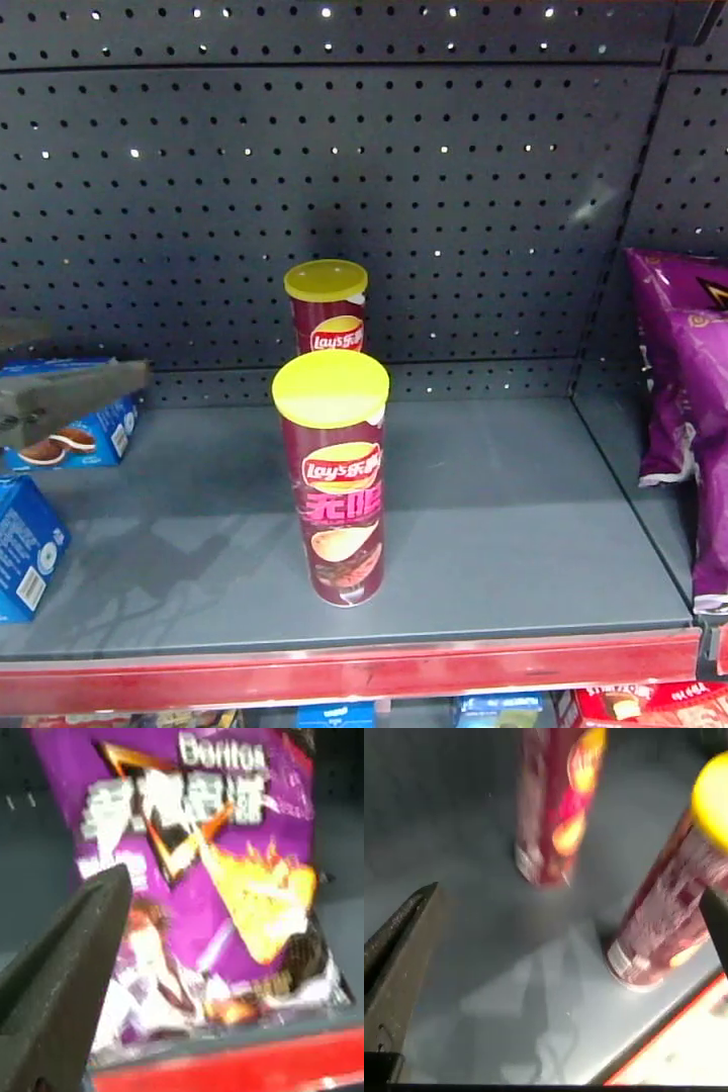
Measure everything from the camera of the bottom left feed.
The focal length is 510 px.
Prompt: Please report the distance between the lens and the purple chip bag seen at 195,853. I need it in centimeters. Answer in JSON.
Response: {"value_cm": 32.1}

Prompt: camera to point 230,821 distance pls
I need it in centimeters. Answer in JSON.
Response: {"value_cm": 33.0}

Prompt: What is the distance between the camera and point 128,835 in centimeters? Answer in JSON.
Response: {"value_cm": 32.5}

Prompt: Estimate depth: point 115,1035. I need it in centimeters. Answer in JSON.
Response: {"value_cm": 34.8}

Prompt: is point 76,955 further away than 20cm from cam
Answer in JSON.
Response: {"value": false}

